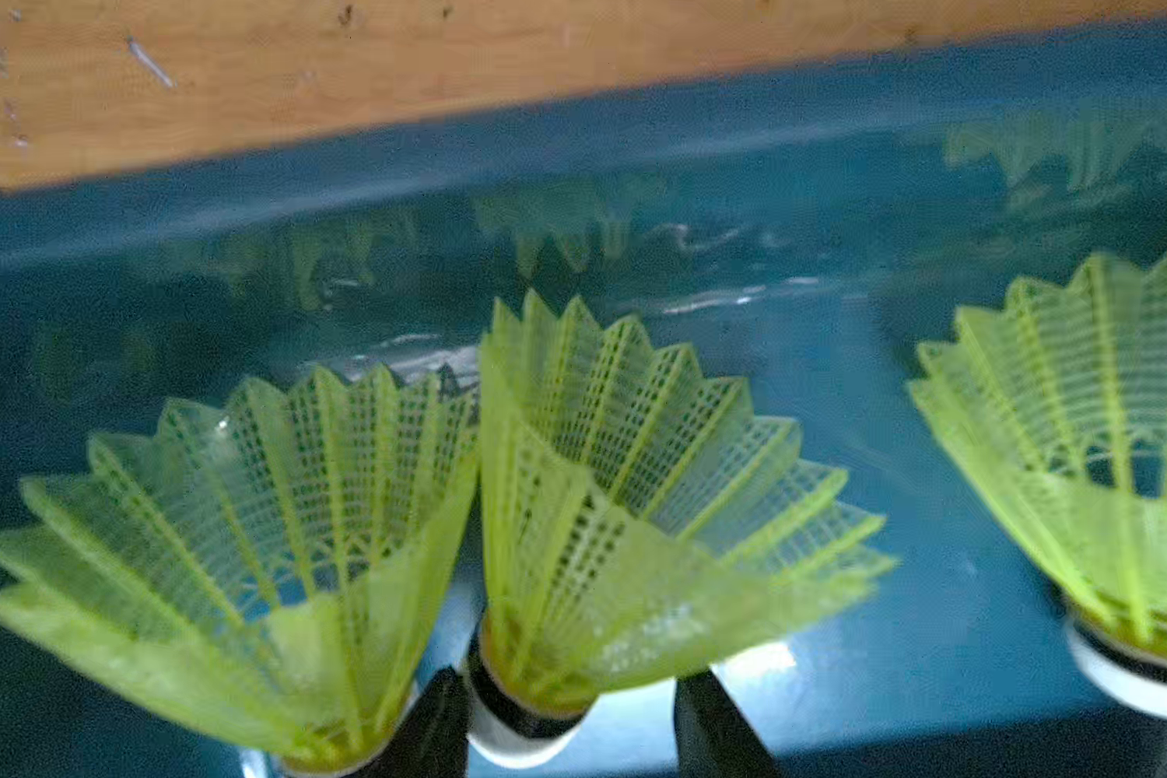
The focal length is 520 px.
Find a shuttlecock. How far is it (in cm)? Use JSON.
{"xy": [1106, 397], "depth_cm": 9.7}
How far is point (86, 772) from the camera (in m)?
0.091
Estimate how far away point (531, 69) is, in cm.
9.9
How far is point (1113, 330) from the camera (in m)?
0.095
